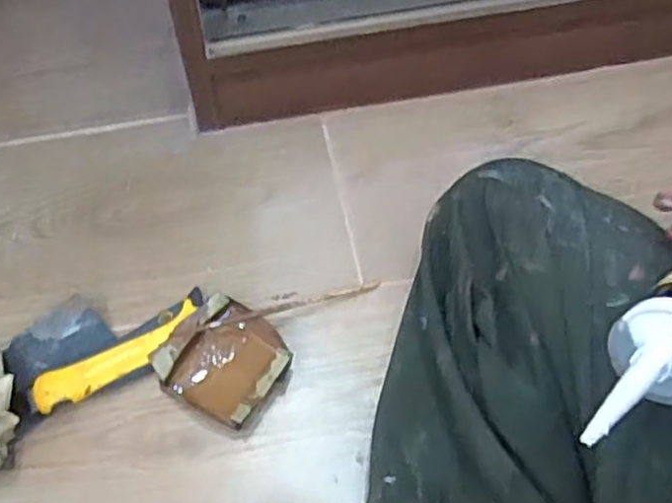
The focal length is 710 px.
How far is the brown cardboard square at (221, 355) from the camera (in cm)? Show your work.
Opposite edges: (178, 327), (273, 393)
True span ~ 9.0 cm
Apparent span = sqrt((273 - 178)**2 + (393 - 327)**2) = 116 px
Depth = focal length * true span / apparent span = 710 * 9.0 / 116 = 55.1 cm
